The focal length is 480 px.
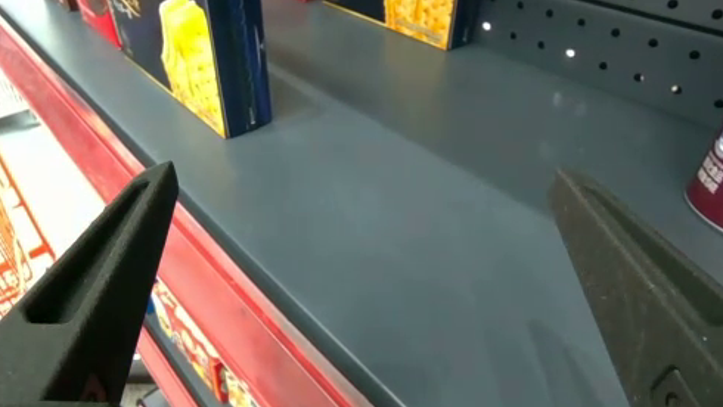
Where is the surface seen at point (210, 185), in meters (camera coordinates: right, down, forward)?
(-0.090, -0.011, 0.282)

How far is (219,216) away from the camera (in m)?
0.265

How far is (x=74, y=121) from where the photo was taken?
34.6cm

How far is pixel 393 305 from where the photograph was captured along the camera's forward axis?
0.226m

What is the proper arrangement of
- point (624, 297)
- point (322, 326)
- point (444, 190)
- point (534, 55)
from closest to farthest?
point (624, 297) → point (322, 326) → point (444, 190) → point (534, 55)

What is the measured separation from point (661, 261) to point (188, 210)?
24.0 centimetres

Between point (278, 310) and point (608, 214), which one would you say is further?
point (278, 310)

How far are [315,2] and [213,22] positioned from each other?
246mm

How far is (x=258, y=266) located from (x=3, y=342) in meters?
0.172

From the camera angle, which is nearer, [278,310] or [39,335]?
[39,335]

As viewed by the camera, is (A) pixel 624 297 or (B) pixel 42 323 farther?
(A) pixel 624 297

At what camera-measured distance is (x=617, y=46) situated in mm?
355

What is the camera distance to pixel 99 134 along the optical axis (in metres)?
0.319

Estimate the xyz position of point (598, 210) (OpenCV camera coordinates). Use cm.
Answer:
(5.2, 0.1, 10.9)

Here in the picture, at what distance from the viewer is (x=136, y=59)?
369 millimetres

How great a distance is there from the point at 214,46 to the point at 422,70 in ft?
0.569

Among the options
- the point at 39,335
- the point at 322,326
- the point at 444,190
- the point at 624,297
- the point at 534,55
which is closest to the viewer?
the point at 39,335

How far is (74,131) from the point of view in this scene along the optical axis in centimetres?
35.0

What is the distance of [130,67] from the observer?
1.251 ft

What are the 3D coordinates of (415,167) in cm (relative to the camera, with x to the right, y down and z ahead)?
(3.2, -2.2, 29.8)

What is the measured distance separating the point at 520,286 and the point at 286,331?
0.112 metres

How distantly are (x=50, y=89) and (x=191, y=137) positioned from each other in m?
0.160

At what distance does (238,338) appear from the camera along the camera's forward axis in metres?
0.245
